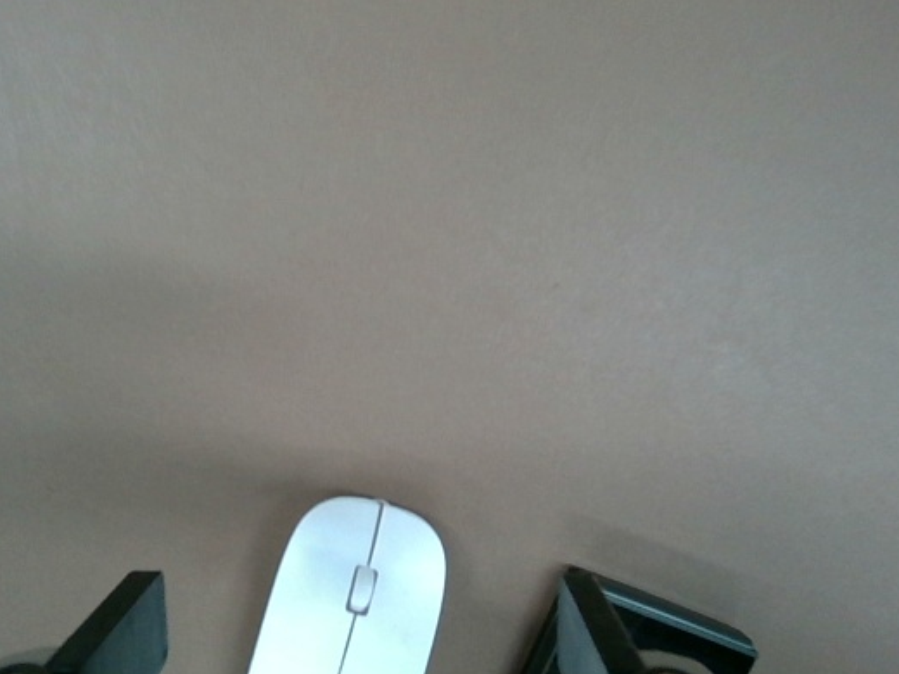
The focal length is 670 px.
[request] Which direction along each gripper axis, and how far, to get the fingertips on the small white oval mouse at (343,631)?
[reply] 9 mm to the left, 27 mm down, 46 mm forward
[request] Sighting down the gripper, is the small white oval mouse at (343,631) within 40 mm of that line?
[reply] Yes
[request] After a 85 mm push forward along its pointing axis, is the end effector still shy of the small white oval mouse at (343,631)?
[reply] No
